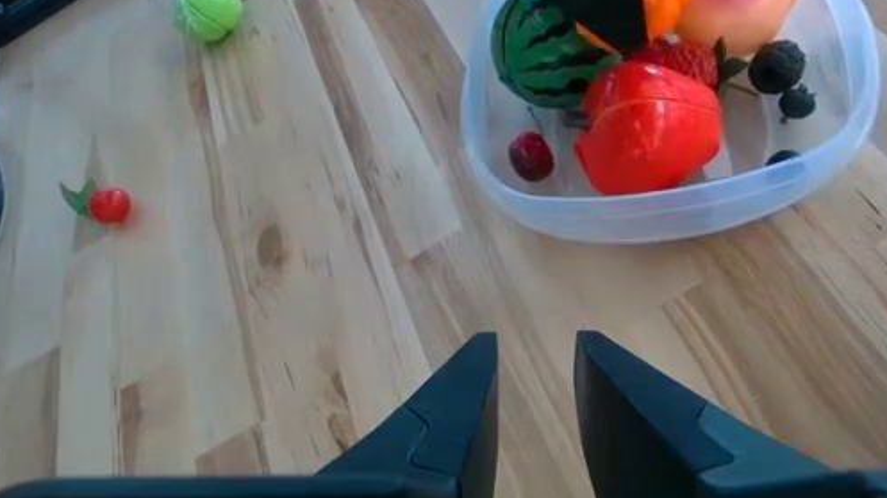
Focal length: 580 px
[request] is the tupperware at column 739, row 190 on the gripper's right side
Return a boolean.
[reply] true
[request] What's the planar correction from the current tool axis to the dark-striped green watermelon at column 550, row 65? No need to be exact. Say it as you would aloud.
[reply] right twenty-one millimetres, up forty-five millimetres
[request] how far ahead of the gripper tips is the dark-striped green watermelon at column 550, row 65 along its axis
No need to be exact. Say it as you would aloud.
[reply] one hundred ninety-nine millimetres
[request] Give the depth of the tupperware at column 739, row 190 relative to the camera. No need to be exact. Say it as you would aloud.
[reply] two hundred thirty-six millimetres
